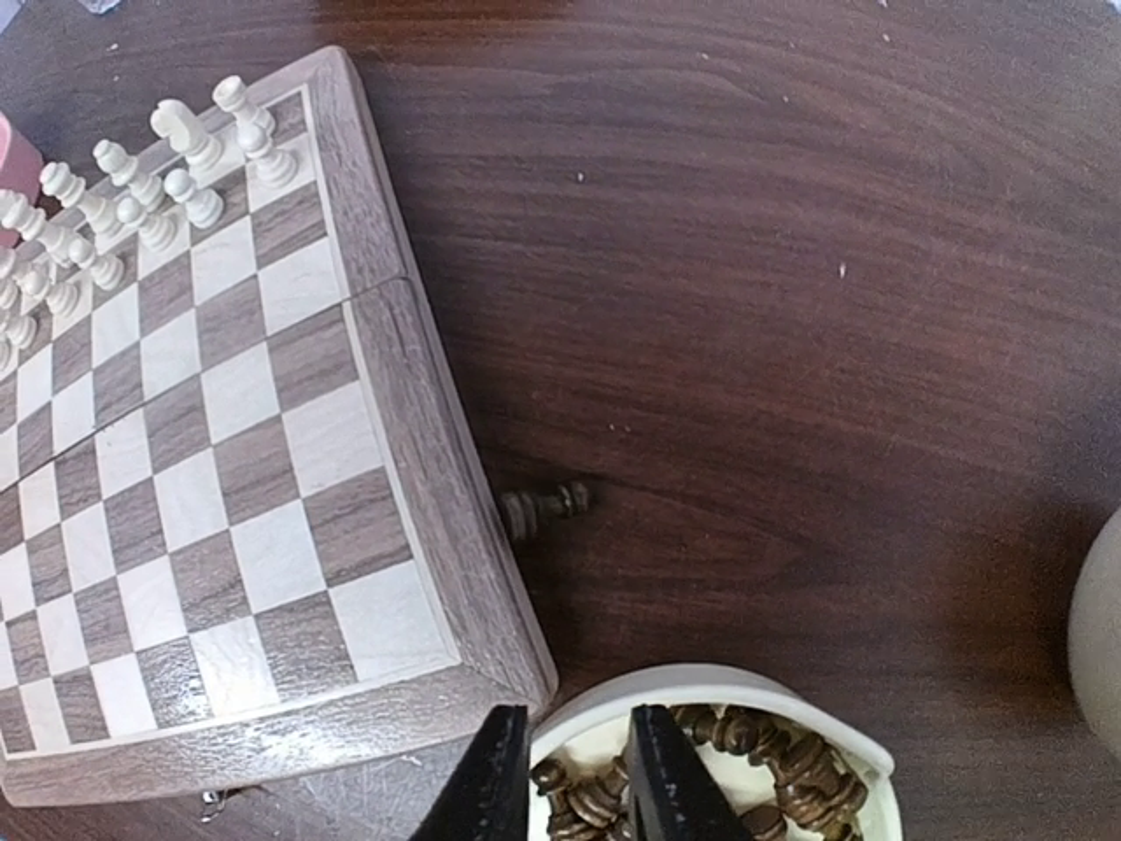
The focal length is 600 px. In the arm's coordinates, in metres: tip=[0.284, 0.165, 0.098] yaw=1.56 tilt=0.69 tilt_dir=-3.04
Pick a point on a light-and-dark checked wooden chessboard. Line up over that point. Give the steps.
Light-and-dark checked wooden chessboard: at (258, 577)
Going straight down, the gripper lands at: (604, 663)
Offset right in the picture ≈ -0.107 m
Offset up in the picture ≈ 0.025 m
Picture right, in the arm's axes = (cos(yaw), sin(yaw)) = (cos(1.56), sin(1.56)) = (0.011, 1.000)
Picture up, in the arm's axes = (-sin(yaw), cos(yaw)) = (-1.000, 0.011)
Move = offset right * picture right + offset up * picture up = -0.107 * (0.011, 1.000) + 0.025 * (-1.000, 0.011) = (-0.026, -0.107) m
New position = tip + move = (0.284, 0.165) + (-0.026, -0.107) = (0.258, 0.058) m
Length of the move = sqrt((-0.026)^2 + (-0.107)^2) = 0.110 m
Lined up before moving (within 0.02 m)? 0.110 >= 0.02, so no
